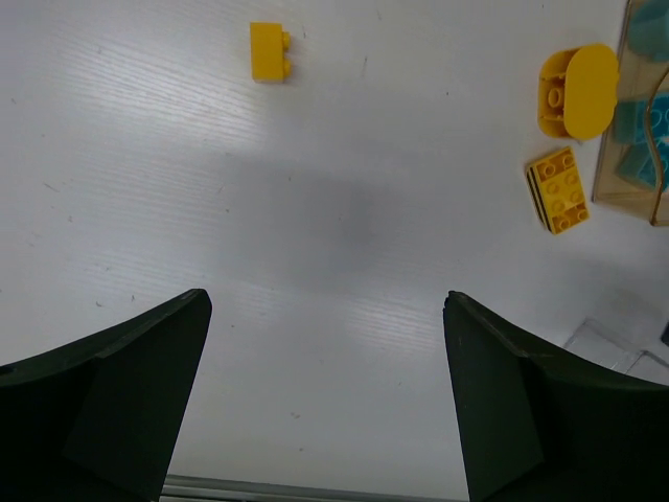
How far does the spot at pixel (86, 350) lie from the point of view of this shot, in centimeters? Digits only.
9.0
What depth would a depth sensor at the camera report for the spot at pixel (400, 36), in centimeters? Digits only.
28.1
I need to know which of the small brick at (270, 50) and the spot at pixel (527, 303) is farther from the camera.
spot at pixel (527, 303)
